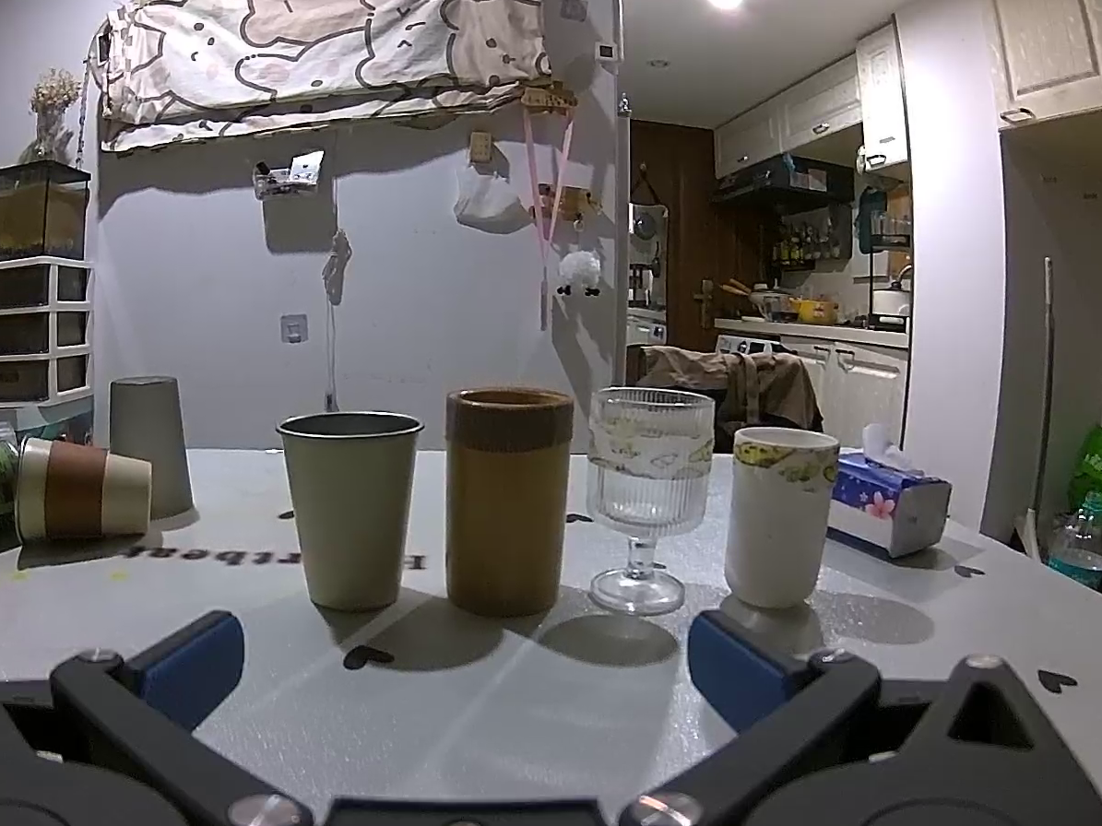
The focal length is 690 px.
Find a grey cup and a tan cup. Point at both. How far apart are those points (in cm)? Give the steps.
Grey cup: at (351, 466), depth ≈ 35.4 cm
Tan cup: at (504, 436), depth ≈ 35.8 cm
Offset in the image plane ≈ 8.1 cm
Depth offset = 35.8 − 35.4 = 0.4 cm
Straight-line distance = √(offset in the image plane² + depth offset²) = √(8.1² + 0.4²) = 8.1 cm
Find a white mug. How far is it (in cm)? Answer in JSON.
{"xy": [781, 469], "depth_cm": 35.2}
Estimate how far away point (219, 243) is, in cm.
131.9
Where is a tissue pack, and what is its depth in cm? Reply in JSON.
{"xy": [889, 507], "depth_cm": 43.5}
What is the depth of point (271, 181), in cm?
127.0
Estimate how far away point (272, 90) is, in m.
1.222
